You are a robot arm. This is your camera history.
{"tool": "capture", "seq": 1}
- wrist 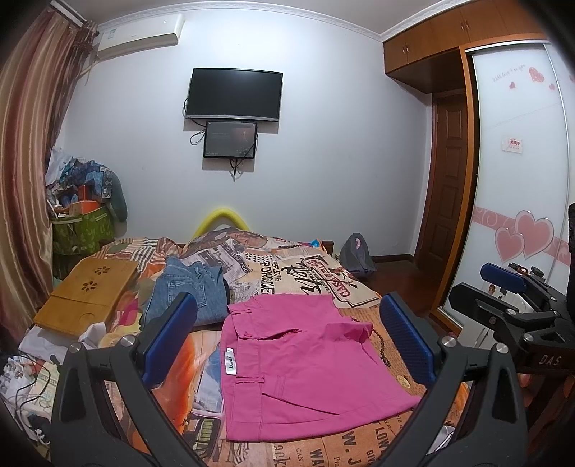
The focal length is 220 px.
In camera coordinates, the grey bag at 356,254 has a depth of 1.9 meters.
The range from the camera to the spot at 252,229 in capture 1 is 1.9 meters.
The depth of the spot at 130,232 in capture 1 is 1.6 meters.
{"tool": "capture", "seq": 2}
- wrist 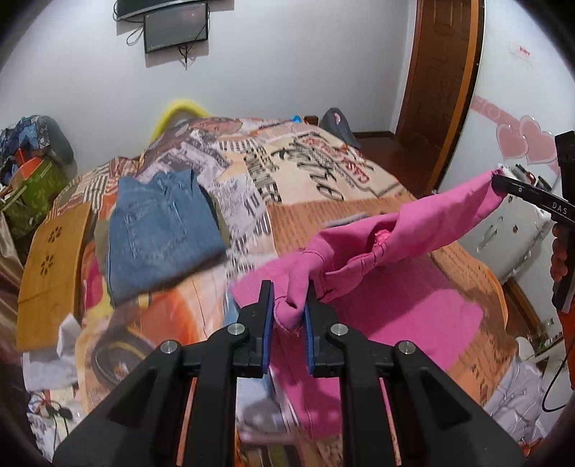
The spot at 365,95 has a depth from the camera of 1.7 meters.
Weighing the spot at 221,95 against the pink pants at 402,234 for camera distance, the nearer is the pink pants at 402,234.
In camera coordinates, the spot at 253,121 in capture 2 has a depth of 0.8 meters.
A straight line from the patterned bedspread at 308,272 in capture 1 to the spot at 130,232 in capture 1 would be 1.7 meters long.
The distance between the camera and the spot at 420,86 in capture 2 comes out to 1.5 meters.
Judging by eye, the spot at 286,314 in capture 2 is 0.1 meters from the camera.
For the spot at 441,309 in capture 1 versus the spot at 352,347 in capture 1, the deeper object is the spot at 441,309 in capture 1.
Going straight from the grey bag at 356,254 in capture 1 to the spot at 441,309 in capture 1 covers 0.9 meters.
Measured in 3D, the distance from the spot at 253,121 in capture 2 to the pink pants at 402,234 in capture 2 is 0.8 meters.
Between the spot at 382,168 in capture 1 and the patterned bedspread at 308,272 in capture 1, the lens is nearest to the patterned bedspread at 308,272 in capture 1.
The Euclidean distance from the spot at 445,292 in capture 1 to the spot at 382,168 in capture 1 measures 1.3 meters.
